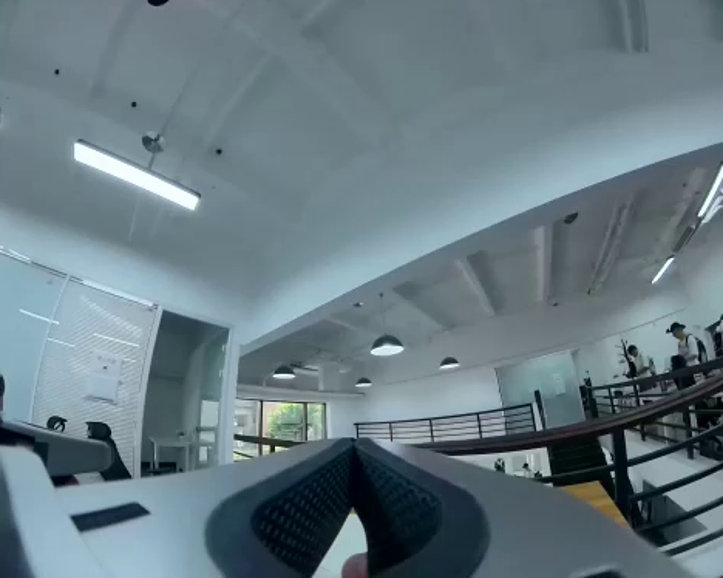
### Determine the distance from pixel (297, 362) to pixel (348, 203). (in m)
~5.50 m

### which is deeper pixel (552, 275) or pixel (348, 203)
pixel (552, 275)

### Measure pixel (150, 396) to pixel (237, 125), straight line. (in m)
~5.17 m

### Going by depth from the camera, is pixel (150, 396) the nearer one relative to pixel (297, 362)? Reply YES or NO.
YES

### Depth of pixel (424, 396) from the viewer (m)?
~7.13 m

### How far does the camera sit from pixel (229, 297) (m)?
~2.97 m

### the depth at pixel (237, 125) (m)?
~2.05 m

